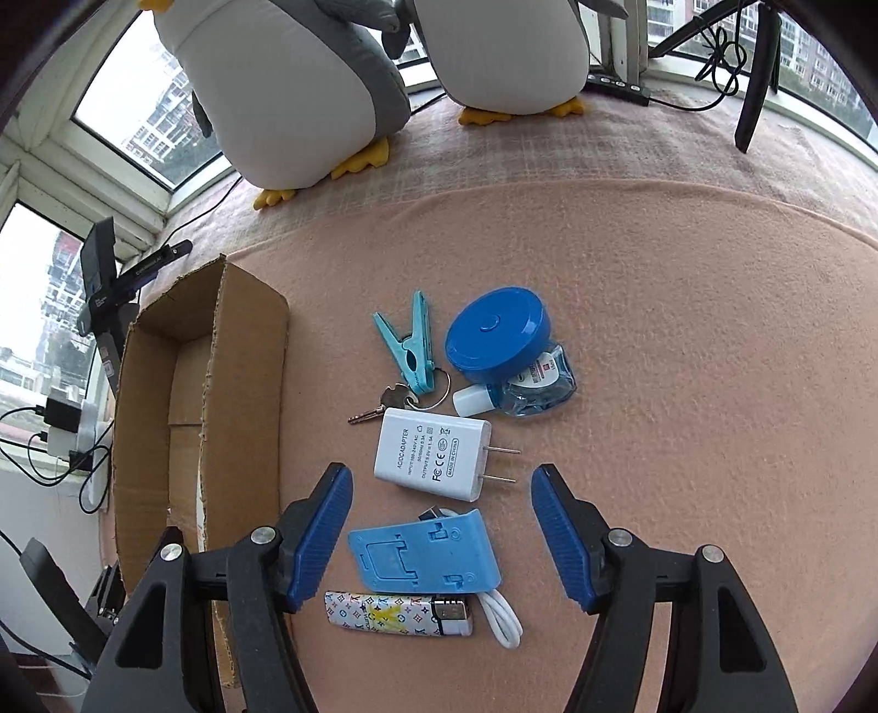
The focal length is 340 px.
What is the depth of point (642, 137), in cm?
17.0
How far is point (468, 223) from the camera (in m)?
0.189
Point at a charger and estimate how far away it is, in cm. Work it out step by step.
Position in the image: (431, 456)
Opposite edges: (441, 494), (454, 417)
Span in pixels = √((454 − 441)² + (494 − 417)²) = 78 px
Physical span ≈ 3.3 cm
Distance from the camera = focal length × physical span ÷ span in pixels = 340 × 3.3 ÷ 78 = 14.4 cm
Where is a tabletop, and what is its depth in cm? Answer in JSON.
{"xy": [686, 357], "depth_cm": 13.4}
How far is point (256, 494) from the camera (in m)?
0.161
